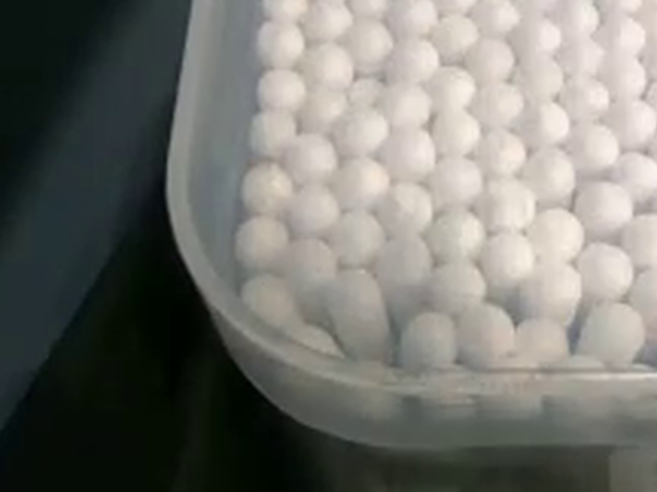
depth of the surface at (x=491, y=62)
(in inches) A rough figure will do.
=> 4
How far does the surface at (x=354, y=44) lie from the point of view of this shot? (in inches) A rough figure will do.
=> 4
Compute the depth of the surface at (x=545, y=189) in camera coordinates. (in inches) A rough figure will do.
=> 3
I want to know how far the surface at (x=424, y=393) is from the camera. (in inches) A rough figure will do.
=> 3
